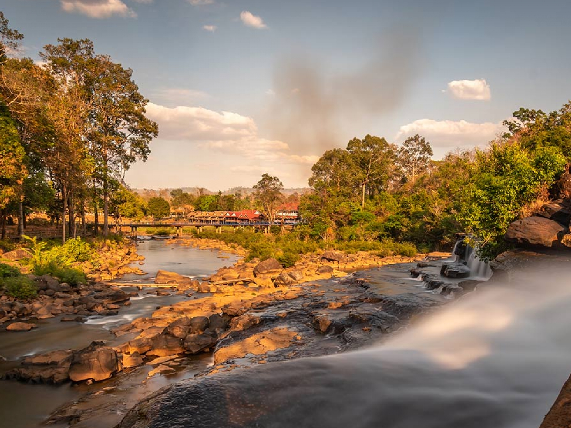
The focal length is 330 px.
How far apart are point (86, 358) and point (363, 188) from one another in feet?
171

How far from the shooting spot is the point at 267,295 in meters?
17.4

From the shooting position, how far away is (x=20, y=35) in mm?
23109

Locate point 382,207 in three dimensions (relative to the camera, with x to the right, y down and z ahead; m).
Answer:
(14.41, -1.00, 49.14)

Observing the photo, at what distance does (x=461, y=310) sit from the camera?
34.3 feet

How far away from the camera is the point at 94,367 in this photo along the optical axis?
8.76m

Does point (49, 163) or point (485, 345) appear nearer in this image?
point (485, 345)

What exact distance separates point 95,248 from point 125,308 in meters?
19.0

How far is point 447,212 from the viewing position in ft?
116

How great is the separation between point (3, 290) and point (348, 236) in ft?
106

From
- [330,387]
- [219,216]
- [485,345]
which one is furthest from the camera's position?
[219,216]

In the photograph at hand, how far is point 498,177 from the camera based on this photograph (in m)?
15.5

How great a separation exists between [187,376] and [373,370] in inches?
210

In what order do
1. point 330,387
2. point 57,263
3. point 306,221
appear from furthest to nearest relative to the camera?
point 306,221
point 57,263
point 330,387

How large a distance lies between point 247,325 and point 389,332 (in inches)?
199

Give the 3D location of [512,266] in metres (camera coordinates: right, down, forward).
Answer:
(8.99, 2.10, 12.99)

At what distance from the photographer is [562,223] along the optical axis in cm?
1315

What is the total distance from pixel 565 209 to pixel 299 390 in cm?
1454

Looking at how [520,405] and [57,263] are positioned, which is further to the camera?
[57,263]

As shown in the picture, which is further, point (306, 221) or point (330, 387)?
point (306, 221)

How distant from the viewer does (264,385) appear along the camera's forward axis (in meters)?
4.79

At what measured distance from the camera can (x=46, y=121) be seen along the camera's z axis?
987 inches

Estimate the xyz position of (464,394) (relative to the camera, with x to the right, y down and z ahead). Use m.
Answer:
(3.06, 3.08, 5.61)
